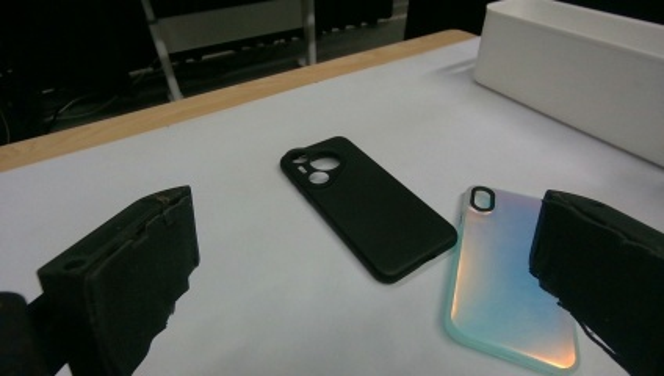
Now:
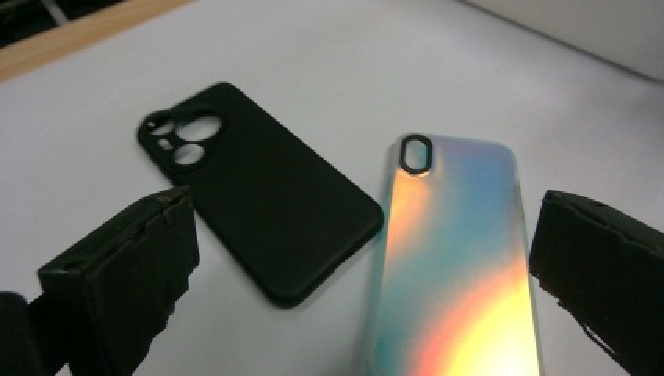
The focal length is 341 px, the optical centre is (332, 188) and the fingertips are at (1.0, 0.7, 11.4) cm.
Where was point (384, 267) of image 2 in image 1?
[458, 269]
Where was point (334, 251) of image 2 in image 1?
[420, 252]
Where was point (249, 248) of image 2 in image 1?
[362, 241]
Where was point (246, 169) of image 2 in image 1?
[359, 192]
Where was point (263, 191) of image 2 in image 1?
[371, 207]
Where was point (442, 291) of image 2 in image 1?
[502, 289]
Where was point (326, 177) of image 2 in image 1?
[416, 204]
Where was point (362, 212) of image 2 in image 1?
[441, 230]
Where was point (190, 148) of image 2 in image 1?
[319, 174]
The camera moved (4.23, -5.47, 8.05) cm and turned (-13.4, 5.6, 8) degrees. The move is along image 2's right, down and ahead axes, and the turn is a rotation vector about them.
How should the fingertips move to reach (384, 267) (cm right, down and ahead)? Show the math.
Match in image 1: (458, 269)
Lens distortion: small
Corrected for the turn = (458, 269) rotated by (13.4, -5.6, -8) degrees = (423, 172)
Disparity in y = 172 − 267 = -95 px
Pixels from centre = 172 − 188 = -16 px
Depth = (focal length × move down − pixels from centre × move ahead) / disparity = (341 × (-5.47) − (-16) × 8.05) / (-95) = (-1865.27 − (-128.8)) / (-95) = -1736.47 / (-95) = 18.3 cm
Right of the camera = (x − centre x) × depth / focal length = (384 − 332) × 18.3 / 341 = 2.8 cm
Down from the camera = (y − centre y) × depth / focal length = (267 − 188) × 18.3 / 341 = 4.2 cm
From the fingertips = (right, down, depth) − fingertips = (2.8, 4.2, 18.3) − (1.0, 0.7, 11.4) = (1.8, 3.5, 6.9) cm
Would the fingertips close on that exact spot? no
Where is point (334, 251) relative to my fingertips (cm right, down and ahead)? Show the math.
Match in image 1: (420, 252)
Lens distortion: small
Corrected for the turn = (420, 252) rotated by (13.4, -5.6, -8) degrees = (387, 161)
Disparity in y = 161 − 251 = -90 px
Pixels from centre = 161 − 188 = -27 px
Depth = (focal length × move down − pixels from centre × move ahead) / disparity = (341 × (-5.47) − (-27) × 8.05) / (-90) = (-1865.27 − (-217.35)) / (-90) = -1647.92 / (-90) = 18.3 cm
Right of the camera = (x − centre x) × depth / focal length = (334 − 332) × 18.3 / 341 = 0.1 cm
Down from the camera = (y − centre y) × depth / focal length = (251 − 188) × 18.3 / 341 = 3.4 cm
From the fingertips = (right, down, depth) − fingertips = (0.1, 3.4, 18.3) − (1.0, 0.7, 11.4) = (-0.9, 2.7, 6.9) cm
Would the fingertips close on that exact spot? no
